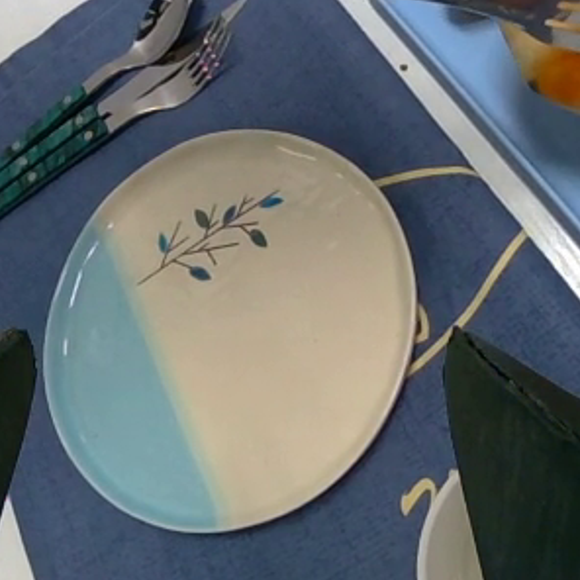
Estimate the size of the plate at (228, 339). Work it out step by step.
Actual size ≈ 20.6 cm
Edges: (137, 515), (321, 147)
Apparent size = √((321 - 137)² + (515 - 147)²) = 411 px
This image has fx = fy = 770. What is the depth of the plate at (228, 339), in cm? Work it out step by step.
Distance from the camera = focal length · actual size / apparent size = 770 · 20.6 / 411 = 38.6 cm
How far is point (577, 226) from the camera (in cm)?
33.2
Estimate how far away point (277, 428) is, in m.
0.362
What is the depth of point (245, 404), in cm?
37.2
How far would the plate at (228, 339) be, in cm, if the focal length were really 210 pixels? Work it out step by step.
Distance from the camera = focal length · actual size / apparent size = 210 · 20.6 / 411 = 10.5 cm
